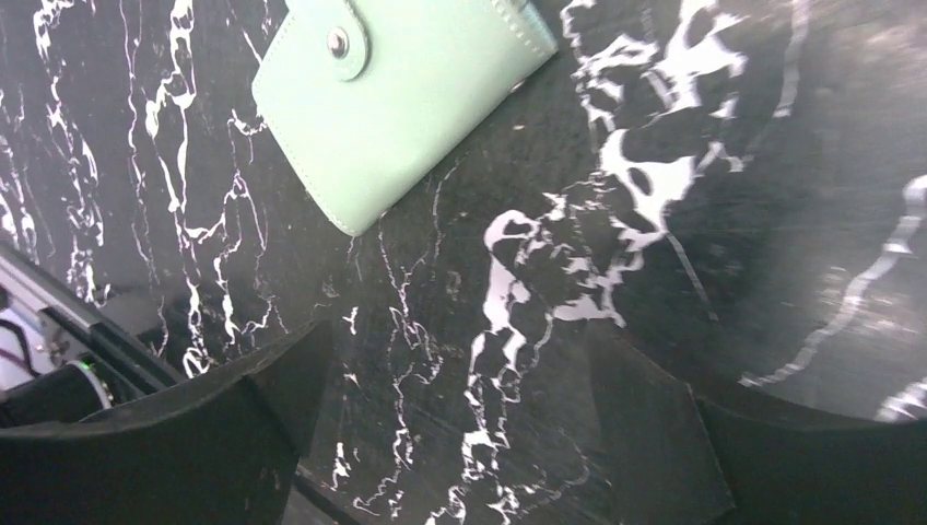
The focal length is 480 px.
Looking at the image, how far left or right of the fingertips is the sage-green folding wallet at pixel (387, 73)? Roughly is fine. Tell me briefly.
Answer: 2 centimetres left, approximately.
For this frame, decide whether the end effector is aligned with the small metal snap at pixel (336, 35) to within 4 centimetres. True or false?
Answer: False.
The small metal snap at pixel (336, 35): still ahead of the fingertips after they advance 20 centimetres in the direction they face? True or false?
Answer: False.
Is the gripper going to be short of the sage-green folding wallet even after moving 10 centimetres in the direction it points? True or false?
Answer: False.
